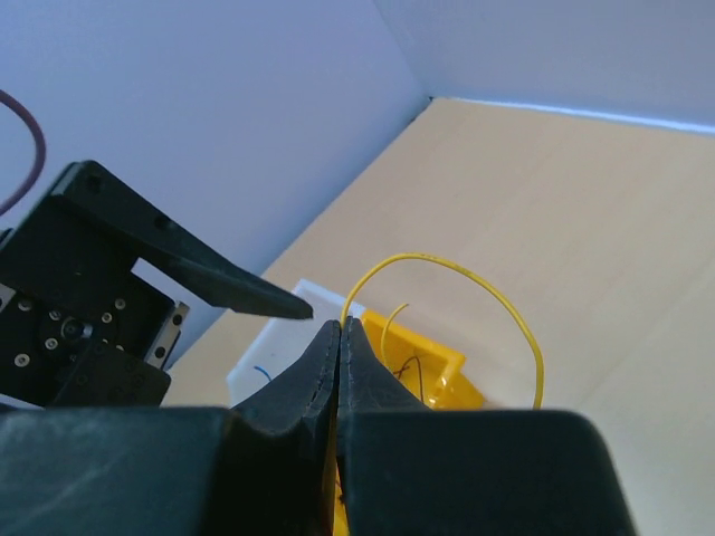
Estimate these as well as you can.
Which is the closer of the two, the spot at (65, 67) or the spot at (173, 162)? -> Looking at the spot at (65, 67) and the spot at (173, 162), the camera sits closer to the spot at (65, 67).
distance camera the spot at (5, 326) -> The z-distance from the camera to the spot at (5, 326) is 7.0 inches.
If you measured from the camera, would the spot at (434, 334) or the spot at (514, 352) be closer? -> The nearer to the camera, of the spot at (434, 334) and the spot at (514, 352), is the spot at (514, 352).
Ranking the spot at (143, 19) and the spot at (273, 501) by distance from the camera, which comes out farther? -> Looking at the spot at (143, 19) and the spot at (273, 501), the one further back is the spot at (143, 19).
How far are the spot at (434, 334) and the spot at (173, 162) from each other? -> The segment joining the spot at (434, 334) and the spot at (173, 162) has a length of 18.2 inches.
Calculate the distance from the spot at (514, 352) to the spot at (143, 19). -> The spot at (514, 352) and the spot at (143, 19) are 23.9 inches apart.
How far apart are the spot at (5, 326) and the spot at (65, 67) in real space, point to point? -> Measured point to point, the spot at (5, 326) and the spot at (65, 67) are 20.6 inches apart.
